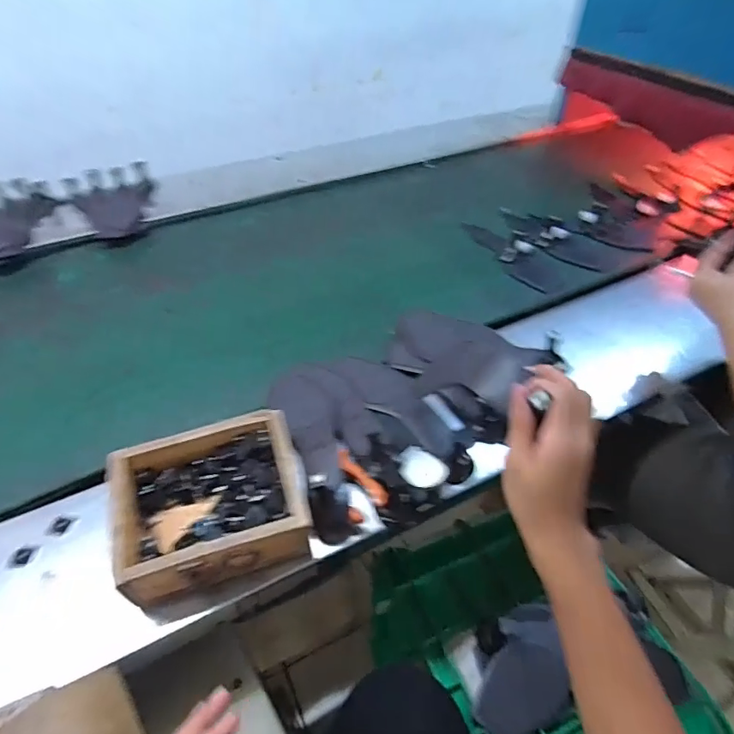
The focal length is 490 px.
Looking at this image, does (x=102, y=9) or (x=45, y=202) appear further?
(x=102, y=9)

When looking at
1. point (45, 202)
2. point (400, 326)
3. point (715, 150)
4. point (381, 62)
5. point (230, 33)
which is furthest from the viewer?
point (381, 62)

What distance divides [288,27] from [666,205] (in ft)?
6.368

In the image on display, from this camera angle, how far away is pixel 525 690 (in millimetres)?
589

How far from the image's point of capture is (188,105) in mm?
2170

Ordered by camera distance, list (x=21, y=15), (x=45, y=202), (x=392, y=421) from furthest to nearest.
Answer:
(x=21, y=15) → (x=45, y=202) → (x=392, y=421)

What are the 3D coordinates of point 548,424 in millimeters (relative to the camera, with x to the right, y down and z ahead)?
(142, 45, 381)

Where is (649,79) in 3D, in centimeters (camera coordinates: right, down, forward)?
(62.7, -63.9, 107.9)

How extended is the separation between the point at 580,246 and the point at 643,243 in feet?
0.431

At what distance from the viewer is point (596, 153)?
4.451 ft

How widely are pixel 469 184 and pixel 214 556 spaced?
0.965m

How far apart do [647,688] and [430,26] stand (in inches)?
105.90

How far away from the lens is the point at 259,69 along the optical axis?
224.8cm

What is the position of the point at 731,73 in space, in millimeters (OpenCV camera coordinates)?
(714, -575, 950)

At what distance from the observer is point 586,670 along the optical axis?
36.1 cm

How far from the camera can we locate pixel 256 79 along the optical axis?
2266 millimetres

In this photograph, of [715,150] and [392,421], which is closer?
[392,421]

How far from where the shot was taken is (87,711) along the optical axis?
1.291 feet

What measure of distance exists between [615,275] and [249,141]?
6.795 ft

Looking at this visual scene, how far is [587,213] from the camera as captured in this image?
38.50 inches

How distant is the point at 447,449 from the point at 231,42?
2308mm

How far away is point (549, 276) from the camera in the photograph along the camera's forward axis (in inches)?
33.10

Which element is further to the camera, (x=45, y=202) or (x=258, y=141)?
(x=258, y=141)
